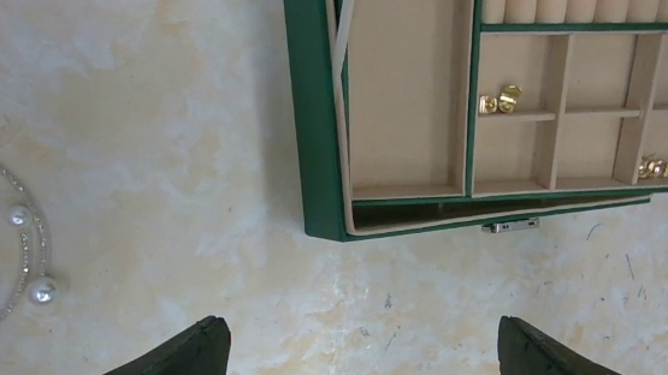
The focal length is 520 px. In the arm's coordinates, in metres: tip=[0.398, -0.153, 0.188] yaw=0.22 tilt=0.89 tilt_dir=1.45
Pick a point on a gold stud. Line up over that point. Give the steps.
Gold stud: at (510, 91)
Where the gripper would land: (249, 281)
Gap right in the picture ≈ 0.126 m
Gap up in the picture ≈ 0.105 m
Picture right, in the arm's axes = (cos(yaw), sin(yaw)) = (cos(0.22), sin(0.22)) = (0.976, 0.218)
Picture up, in the arm's axes = (-sin(yaw), cos(yaw)) = (-0.218, 0.976)
Move = gap right × picture right + gap up × picture up = 0.126 × (0.976, 0.218) + 0.105 × (-0.218, 0.976) = (0.100, 0.130) m
Target = tip + move = (0.398, -0.153) + (0.100, 0.130) = (0.498, -0.023) m
Length of the move = √(0.100² + 0.130²) = 0.164 m
Lined up already (within 0.02 m)? 0.164 ≥ 0.02, so no
